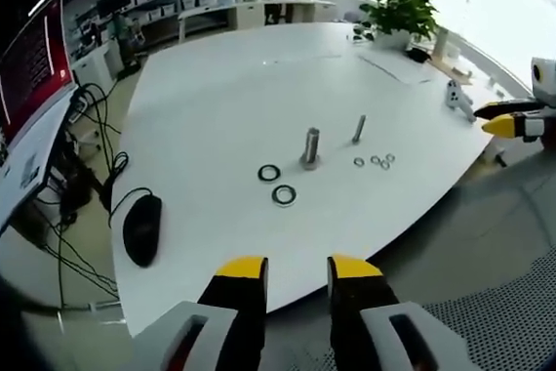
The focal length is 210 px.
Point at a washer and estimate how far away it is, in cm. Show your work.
Location: (283, 202)
Opposite edges: (271, 195), (296, 195)
Span in pixels = 296 - 271 = 25 px
True span ≈ 3.5 cm
Depth = focal length · true span / span in pixels = 210 · 3.5 / 25 = 29.4 cm
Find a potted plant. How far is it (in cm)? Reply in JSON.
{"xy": [397, 16], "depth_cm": 68.0}
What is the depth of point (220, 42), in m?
0.766
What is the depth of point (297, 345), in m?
0.172
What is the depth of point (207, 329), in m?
0.049
